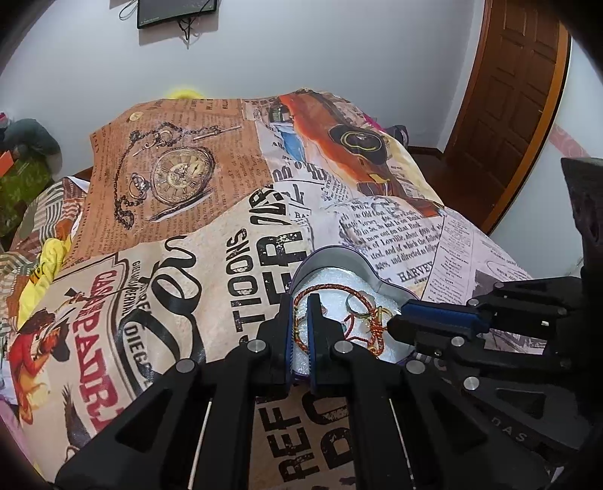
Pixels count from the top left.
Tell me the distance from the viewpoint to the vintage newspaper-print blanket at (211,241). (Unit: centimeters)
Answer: About 22.0 centimeters.
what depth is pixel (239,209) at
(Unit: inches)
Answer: About 11.6 inches.
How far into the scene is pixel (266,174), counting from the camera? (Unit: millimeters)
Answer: About 348 millimeters.
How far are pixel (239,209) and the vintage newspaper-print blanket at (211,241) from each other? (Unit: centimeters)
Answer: About 8.7 centimeters.
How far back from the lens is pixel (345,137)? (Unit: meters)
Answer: About 0.524 meters.
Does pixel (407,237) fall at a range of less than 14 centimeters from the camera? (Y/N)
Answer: N.
